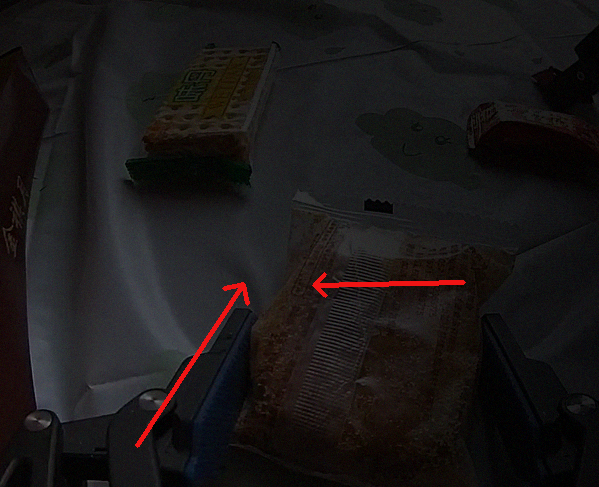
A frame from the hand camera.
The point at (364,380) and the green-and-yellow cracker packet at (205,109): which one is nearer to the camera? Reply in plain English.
The point at (364,380).
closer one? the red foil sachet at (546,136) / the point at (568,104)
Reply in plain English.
The closer one is the red foil sachet at (546,136).
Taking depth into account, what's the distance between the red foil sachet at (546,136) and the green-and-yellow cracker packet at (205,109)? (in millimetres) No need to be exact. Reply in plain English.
Roughly 154 mm.
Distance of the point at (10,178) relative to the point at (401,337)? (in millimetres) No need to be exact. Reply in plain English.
Looks like 172 mm.
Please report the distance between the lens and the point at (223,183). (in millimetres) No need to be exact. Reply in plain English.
Around 171 mm.
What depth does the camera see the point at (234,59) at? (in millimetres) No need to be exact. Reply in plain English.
Approximately 207 mm.
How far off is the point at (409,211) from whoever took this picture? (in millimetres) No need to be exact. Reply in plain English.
127 mm from the camera.
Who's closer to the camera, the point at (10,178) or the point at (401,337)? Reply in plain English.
The point at (401,337) is nearer.
